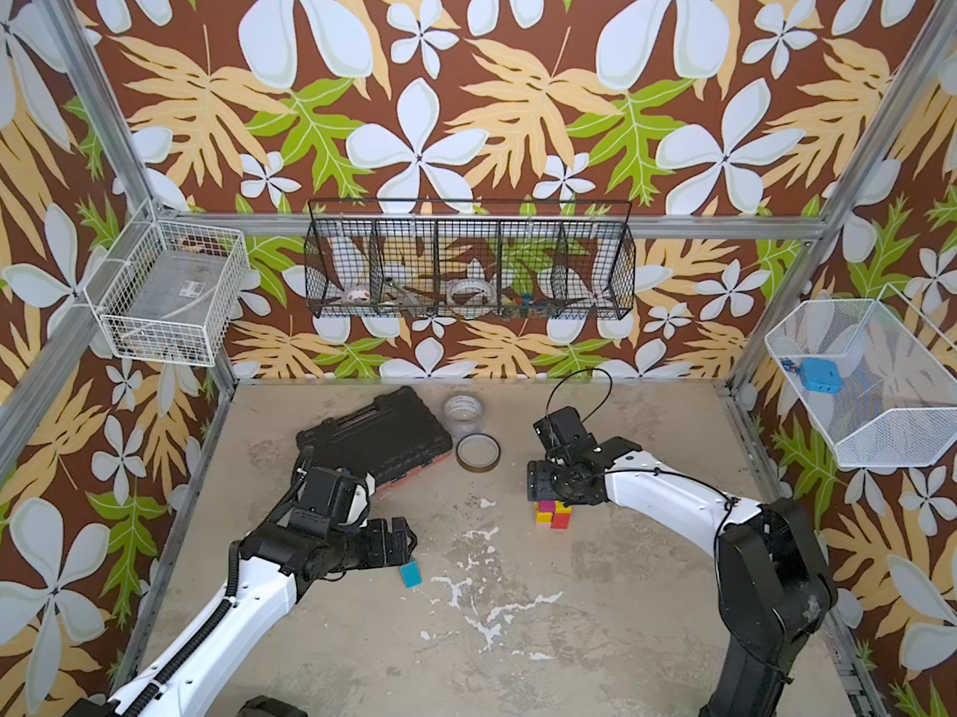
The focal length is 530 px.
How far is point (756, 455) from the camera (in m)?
1.147
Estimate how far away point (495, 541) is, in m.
0.979
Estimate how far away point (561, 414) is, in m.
0.753
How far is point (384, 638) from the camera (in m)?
0.867
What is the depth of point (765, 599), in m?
0.489
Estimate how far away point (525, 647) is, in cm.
85.8
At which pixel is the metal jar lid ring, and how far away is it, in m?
(474, 448), 1.105 m
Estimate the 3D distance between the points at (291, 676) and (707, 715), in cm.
59.7
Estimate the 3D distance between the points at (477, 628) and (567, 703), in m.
0.175
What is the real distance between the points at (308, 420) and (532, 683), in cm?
68.9
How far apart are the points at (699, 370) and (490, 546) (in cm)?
68.2
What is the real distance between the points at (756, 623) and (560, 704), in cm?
40.3
